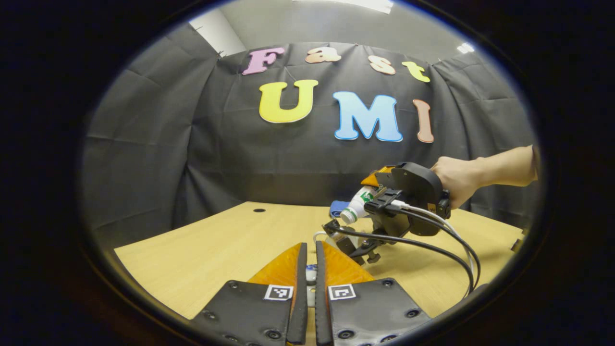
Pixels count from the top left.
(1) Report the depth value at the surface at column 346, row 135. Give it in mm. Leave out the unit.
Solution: 732
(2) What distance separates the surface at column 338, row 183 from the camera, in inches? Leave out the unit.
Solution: 29.8
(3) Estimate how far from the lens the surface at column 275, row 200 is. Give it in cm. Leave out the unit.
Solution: 81.7
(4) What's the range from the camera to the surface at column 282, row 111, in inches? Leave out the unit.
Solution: 30.0
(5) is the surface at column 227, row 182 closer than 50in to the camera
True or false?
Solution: true
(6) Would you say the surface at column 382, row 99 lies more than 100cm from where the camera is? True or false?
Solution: false
